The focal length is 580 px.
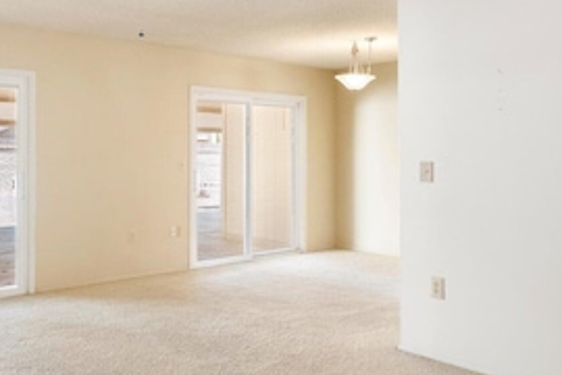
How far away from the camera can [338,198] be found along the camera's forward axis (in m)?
8.19

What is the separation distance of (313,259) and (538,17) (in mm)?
4444

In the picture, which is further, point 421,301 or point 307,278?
point 307,278

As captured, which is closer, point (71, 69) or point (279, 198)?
point (71, 69)

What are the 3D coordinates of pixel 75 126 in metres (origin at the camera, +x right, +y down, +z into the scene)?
(-2.03, -0.61, 5.43)

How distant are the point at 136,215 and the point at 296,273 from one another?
72.4 inches

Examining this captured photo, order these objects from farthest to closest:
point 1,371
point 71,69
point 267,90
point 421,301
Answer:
point 267,90 → point 71,69 → point 421,301 → point 1,371

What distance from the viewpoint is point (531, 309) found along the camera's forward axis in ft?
11.3

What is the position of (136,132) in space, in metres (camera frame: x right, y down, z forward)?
(-1.55, -0.59, 5.93)

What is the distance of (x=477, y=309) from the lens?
3658 mm

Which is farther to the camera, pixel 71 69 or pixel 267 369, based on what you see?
pixel 71 69

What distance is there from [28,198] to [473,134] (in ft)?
12.5

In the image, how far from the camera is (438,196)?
379 cm

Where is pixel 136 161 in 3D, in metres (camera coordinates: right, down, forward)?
(-1.55, -0.28, 5.94)

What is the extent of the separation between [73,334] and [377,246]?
4.63 m

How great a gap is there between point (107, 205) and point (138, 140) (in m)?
0.77

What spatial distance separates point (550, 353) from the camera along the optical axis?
339 centimetres

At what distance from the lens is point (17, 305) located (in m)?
4.74

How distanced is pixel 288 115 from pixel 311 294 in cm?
293

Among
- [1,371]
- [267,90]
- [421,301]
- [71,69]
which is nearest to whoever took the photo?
[1,371]

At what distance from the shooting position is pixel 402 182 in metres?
3.96

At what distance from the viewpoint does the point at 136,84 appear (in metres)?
5.91

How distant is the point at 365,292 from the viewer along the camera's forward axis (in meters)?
5.58
